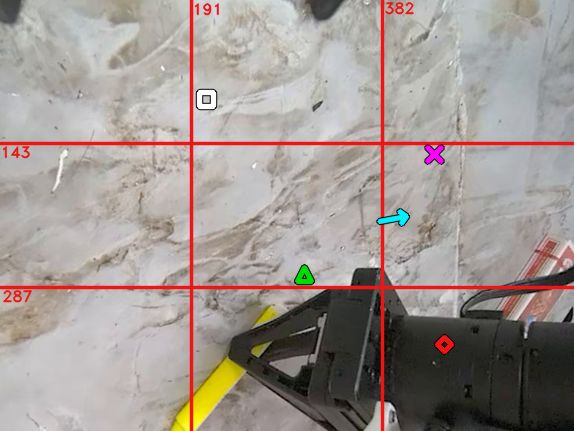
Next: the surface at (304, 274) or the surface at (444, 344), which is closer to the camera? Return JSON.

{"answer": "surface at (444, 344)"}

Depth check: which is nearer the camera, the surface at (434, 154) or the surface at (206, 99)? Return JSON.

{"answer": "surface at (206, 99)"}

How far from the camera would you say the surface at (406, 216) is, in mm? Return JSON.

{"answer_mm": 393}

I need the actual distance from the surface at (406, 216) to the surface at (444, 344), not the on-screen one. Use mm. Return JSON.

{"answer_mm": 155}

